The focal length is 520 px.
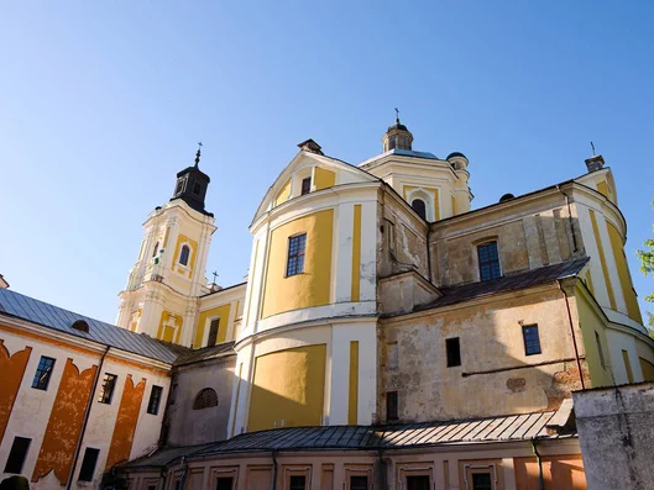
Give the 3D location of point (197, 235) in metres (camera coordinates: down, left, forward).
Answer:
(-0.72, 9.46, 37.90)

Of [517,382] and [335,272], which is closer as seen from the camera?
[517,382]

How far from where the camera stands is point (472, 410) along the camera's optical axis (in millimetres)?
13038

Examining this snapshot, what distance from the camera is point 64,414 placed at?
1841 cm

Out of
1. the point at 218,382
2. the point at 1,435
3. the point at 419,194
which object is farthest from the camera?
the point at 419,194

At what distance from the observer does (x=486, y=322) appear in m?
13.8

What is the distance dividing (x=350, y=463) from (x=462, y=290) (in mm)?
7673

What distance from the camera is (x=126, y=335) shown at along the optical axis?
77.1 ft

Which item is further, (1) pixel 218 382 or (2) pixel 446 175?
(2) pixel 446 175

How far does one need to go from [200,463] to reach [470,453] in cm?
748

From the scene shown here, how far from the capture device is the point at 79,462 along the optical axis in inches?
720

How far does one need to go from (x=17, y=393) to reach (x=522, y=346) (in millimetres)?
16024

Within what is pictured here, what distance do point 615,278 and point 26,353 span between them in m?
20.3

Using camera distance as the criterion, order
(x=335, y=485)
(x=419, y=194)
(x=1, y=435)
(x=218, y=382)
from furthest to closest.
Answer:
(x=419, y=194) > (x=218, y=382) > (x=1, y=435) > (x=335, y=485)

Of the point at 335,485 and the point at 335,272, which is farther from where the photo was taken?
the point at 335,272

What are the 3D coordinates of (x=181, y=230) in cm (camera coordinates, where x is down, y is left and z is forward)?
(-105, 1031, 3679)

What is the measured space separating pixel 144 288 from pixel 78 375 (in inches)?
603

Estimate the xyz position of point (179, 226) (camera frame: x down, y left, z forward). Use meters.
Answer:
(-1.31, 10.37, 36.70)

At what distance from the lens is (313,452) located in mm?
12695

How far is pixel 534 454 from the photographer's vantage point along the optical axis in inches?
408

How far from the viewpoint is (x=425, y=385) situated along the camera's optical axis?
14.2m

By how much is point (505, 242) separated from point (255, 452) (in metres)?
11.4

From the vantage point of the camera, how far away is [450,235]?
66.5ft
